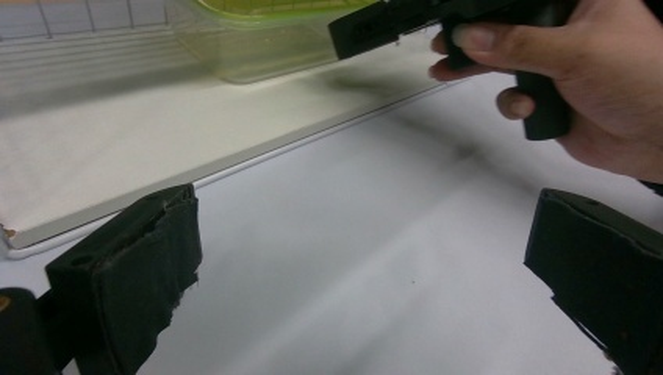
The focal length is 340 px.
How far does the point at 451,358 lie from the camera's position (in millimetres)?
145

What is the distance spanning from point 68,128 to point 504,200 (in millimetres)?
261

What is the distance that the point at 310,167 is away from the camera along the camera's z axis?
211 mm

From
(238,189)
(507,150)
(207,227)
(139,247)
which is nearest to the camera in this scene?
(139,247)

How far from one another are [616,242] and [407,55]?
11.74 inches

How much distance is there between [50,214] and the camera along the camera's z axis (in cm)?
13.7

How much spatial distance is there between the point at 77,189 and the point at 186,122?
0.217 feet

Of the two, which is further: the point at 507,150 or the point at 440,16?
the point at 507,150

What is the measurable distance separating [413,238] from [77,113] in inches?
7.66

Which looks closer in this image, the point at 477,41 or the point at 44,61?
the point at 477,41

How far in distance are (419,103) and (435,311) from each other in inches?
7.67

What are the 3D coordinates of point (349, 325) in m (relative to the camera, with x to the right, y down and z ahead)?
(0.008, 0.060, 0.146)

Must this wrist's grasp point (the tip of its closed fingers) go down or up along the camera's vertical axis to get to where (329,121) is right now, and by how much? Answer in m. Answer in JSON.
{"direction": "up", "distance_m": 0.051}

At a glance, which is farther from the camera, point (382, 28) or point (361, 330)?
point (382, 28)

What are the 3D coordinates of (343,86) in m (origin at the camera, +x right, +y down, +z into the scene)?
(0.010, -0.077, 0.260)

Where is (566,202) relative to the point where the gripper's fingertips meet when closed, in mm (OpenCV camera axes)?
(44, -3, -35)

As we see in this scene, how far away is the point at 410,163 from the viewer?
0.24 metres

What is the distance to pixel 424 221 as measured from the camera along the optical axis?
7.86 inches

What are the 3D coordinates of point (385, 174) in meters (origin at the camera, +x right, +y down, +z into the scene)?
(0.036, -0.008, 0.222)

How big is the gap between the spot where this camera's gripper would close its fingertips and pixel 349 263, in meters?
0.06

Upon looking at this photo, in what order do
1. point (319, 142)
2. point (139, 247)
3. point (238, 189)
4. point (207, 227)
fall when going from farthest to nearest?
point (319, 142) > point (238, 189) > point (207, 227) > point (139, 247)

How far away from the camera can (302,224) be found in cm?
17.9

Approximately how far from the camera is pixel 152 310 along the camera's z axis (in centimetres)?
6.7

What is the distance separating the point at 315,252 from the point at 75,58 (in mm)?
197

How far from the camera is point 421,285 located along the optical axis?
168 mm

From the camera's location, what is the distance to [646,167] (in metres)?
0.18

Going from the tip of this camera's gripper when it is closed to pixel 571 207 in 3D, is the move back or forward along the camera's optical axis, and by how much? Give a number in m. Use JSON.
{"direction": "back", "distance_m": 0.036}
